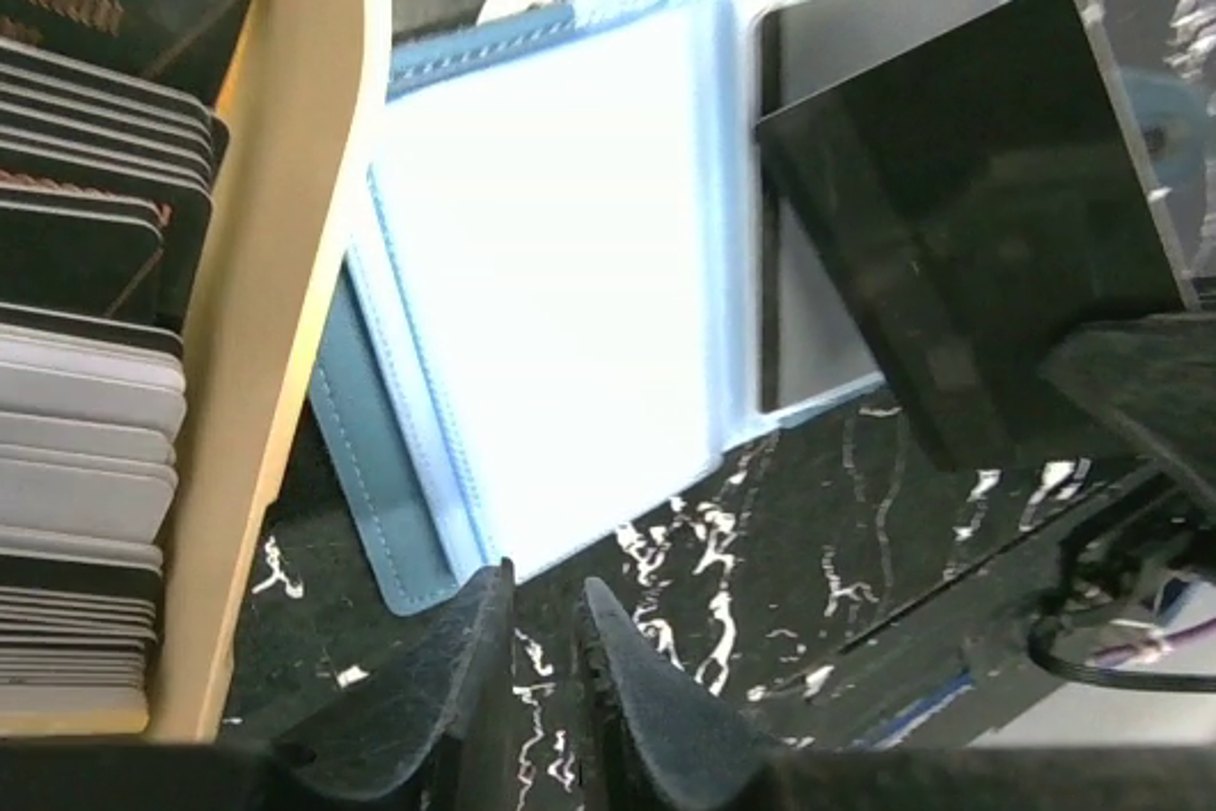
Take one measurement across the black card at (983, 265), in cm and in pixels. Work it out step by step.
Real size ≈ 5.4 cm
Opposite edges: (860, 324), (1146, 188)
Apparent size = √((1146 - 860)² + (324 - 188)²) = 317 px
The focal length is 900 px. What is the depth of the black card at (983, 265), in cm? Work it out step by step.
Depth = focal length × real size / apparent size = 900 × 5.4 / 317 = 15.3 cm
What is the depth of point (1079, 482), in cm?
32.7
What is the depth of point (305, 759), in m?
0.074
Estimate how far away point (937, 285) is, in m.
0.162
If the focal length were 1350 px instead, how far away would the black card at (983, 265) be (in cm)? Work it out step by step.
Depth = focal length × real size / apparent size = 1350 × 5.4 / 317 = 23.0 cm
